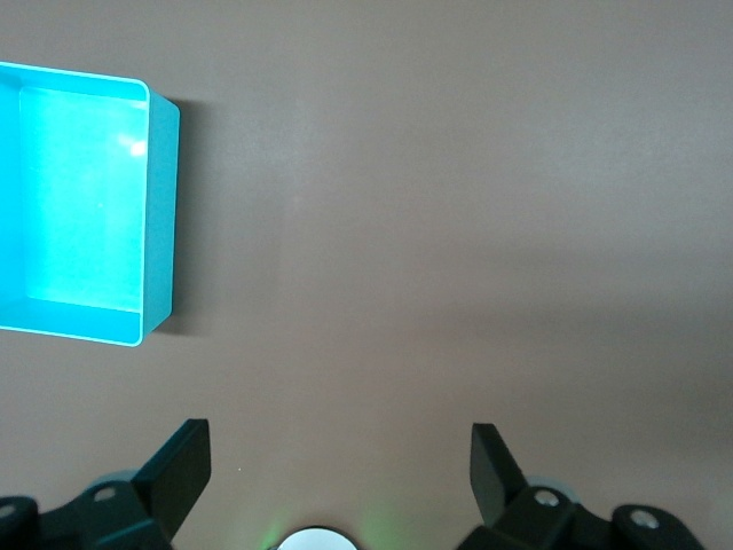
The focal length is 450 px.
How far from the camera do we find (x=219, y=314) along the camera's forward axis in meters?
0.657

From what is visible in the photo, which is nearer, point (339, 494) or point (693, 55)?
point (693, 55)

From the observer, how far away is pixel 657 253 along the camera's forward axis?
62.1cm

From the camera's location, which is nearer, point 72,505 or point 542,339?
point 72,505

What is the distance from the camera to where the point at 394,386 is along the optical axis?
67.0 cm

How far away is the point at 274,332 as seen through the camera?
0.659 metres

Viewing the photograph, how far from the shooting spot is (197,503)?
0.720 m

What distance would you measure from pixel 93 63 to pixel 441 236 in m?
0.528

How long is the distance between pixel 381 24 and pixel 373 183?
0.204 metres

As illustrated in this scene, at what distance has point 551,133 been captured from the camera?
594 millimetres

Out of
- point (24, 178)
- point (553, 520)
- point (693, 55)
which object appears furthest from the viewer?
point (24, 178)

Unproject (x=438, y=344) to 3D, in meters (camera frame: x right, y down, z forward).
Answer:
(0.100, 0.095, 0.656)

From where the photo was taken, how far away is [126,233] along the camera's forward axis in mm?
634

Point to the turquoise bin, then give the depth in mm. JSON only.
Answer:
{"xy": [160, 206], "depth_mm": 593}

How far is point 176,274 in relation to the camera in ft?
2.122

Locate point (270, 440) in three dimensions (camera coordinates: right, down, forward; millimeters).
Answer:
(-156, 252, 694)

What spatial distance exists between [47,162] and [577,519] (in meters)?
0.752

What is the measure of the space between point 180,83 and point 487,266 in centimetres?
49.1
